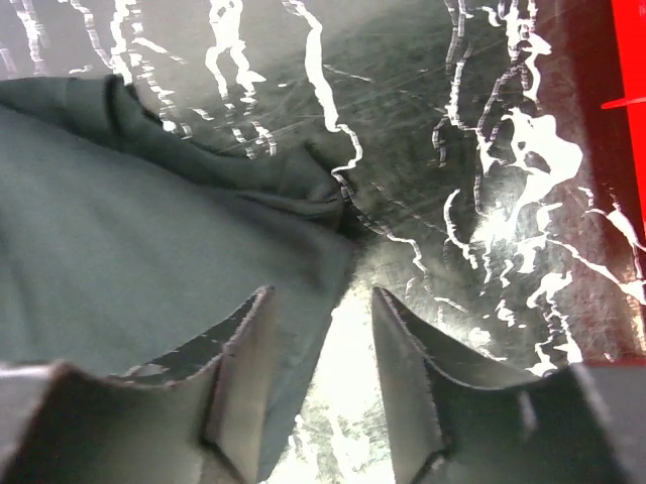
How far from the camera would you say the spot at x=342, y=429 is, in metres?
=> approx. 0.244 m
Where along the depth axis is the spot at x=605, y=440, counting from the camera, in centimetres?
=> approx. 3.3 cm
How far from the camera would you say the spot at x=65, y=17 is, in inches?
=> approx. 8.9 in
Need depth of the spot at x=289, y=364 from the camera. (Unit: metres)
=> approx. 0.225 m
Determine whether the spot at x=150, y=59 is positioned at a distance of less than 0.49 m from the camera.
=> yep
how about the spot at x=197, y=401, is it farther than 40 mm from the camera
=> yep
